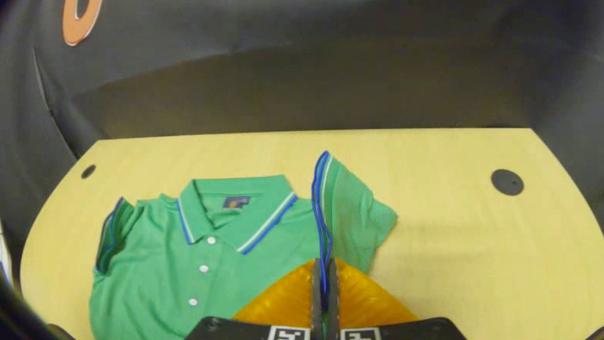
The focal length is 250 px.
Depth check: is the wooden table at (x=496, y=255) in front of the green polo shirt at (x=196, y=263) from the camera's point of view?
[A] Yes
[B] No
[A]
Checking: how far is pixel (x=169, y=210) from my camera right now?
[A] 65 centimeters
[B] 32 centimeters
[B]
does the black round grommet at (x=507, y=181) sit further than 10 centimeters away from the lens
[A] Yes
[B] No
[A]
From the camera, how far is pixel (x=412, y=270)?
[A] 21 centimeters
[B] 10 centimeters
[A]
